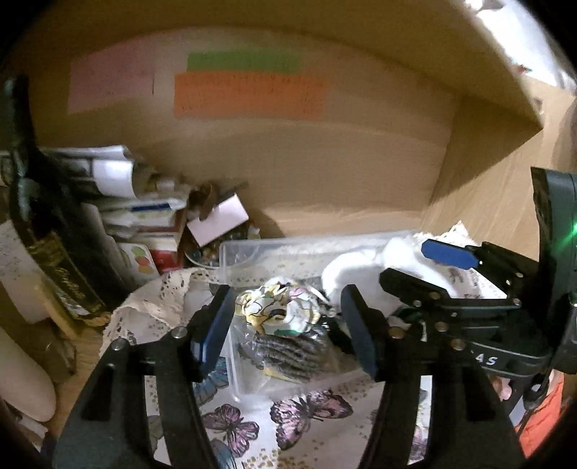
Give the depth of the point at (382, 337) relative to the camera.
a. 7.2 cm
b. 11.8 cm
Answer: a
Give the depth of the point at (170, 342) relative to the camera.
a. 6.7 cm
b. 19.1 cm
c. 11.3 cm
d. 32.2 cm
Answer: a
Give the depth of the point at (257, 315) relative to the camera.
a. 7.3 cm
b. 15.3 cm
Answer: b
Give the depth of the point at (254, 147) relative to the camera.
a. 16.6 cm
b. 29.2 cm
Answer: b
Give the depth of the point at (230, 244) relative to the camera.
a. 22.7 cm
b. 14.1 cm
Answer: a
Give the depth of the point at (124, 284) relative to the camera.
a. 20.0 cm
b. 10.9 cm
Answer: a
